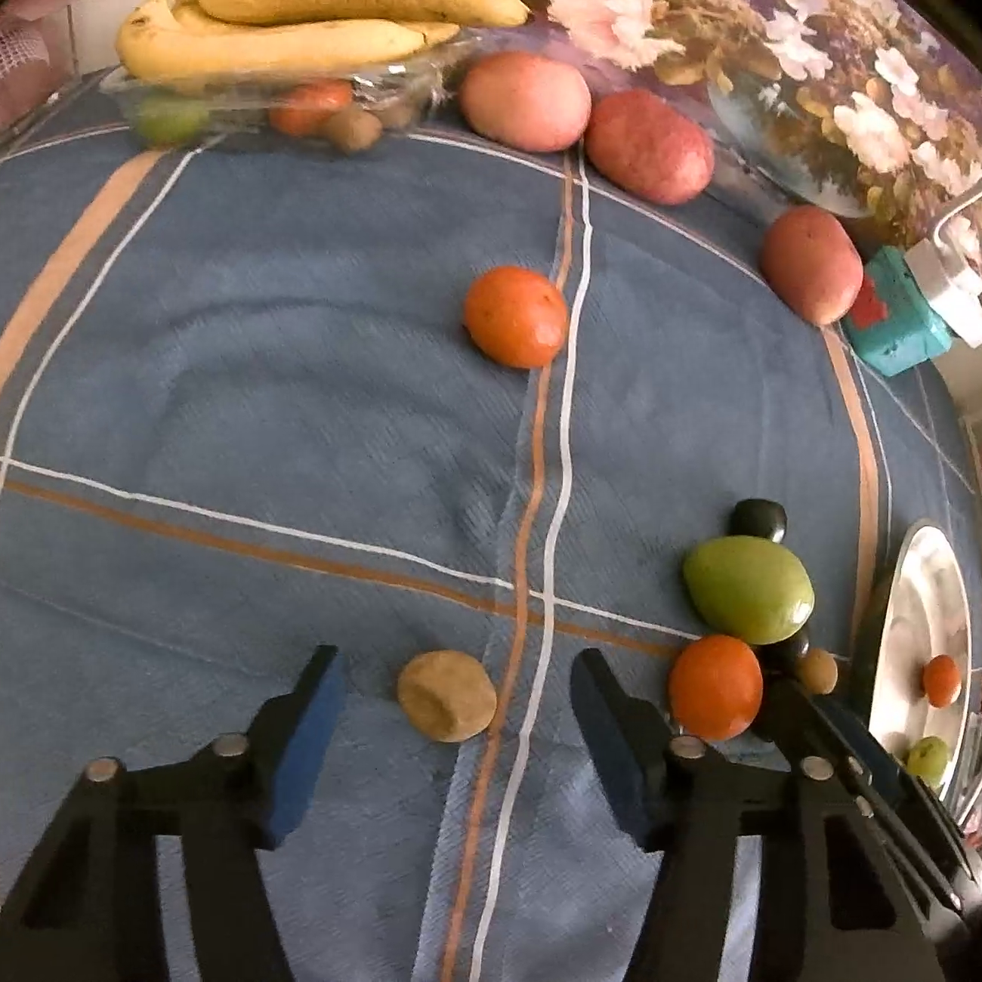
Could you figure out which of the bench near 265,423 and the brown fruit near 446,695 is farther away?
a) the bench
b) the brown fruit
Answer: a
Grasp planning: width of the brown fruit near 446,695?
a) 0.006m
b) 0.025m
c) 0.012m
Answer: b
